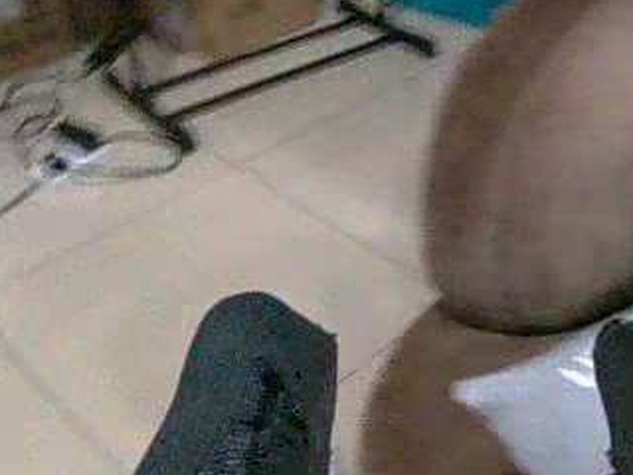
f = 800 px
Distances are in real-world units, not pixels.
> How long would a straight line from the spot at pixel (x=321, y=345) to the spot at pixel (x=169, y=444) be?
Looks like 26 millimetres.
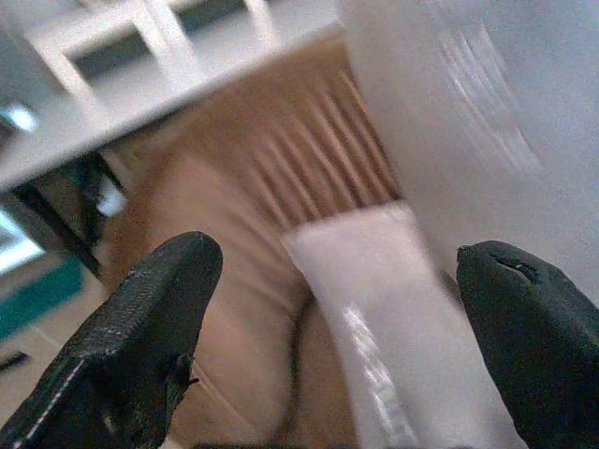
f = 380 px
> How long would a straight line from the spot at pixel (x=356, y=142) to the spot at pixel (x=262, y=395) be?
Looks like 427 millimetres.
